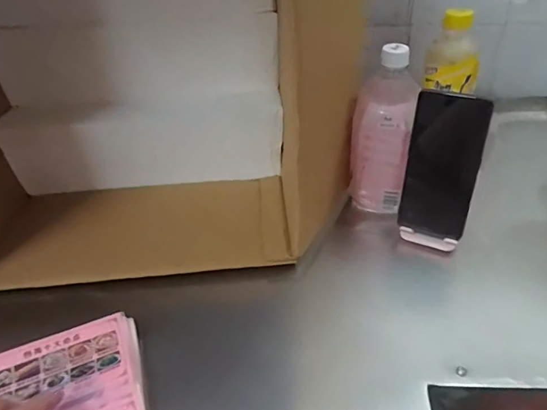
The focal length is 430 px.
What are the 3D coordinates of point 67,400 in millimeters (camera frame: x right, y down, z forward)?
(-165, 157, 359)

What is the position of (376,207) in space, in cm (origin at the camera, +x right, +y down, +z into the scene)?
(13.6, 0.3, 55.8)

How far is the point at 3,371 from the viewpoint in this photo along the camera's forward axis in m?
0.38

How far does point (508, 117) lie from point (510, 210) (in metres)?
0.25

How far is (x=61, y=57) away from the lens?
2.196 ft

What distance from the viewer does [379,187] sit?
20.95 inches

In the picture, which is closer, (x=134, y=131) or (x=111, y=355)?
(x=111, y=355)

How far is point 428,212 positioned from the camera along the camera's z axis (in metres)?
0.49

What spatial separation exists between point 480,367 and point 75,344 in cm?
44.8

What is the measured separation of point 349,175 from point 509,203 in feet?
0.70

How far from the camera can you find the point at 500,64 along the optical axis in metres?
0.66

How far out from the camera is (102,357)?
39.6 cm

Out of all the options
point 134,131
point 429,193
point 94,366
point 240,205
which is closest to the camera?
point 94,366

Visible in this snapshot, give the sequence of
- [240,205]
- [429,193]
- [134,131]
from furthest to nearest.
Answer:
[134,131] > [240,205] > [429,193]

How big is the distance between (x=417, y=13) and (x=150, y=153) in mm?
499

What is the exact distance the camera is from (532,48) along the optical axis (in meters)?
0.65

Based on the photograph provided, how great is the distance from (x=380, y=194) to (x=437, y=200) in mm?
80

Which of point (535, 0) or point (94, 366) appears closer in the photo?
point (94, 366)

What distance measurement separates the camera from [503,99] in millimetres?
691

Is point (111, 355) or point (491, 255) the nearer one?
point (111, 355)

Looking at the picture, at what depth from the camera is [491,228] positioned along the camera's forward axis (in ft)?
1.70

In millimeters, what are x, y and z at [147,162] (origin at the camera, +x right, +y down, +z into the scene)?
(-222, -76, 787)

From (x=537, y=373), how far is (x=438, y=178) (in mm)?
260
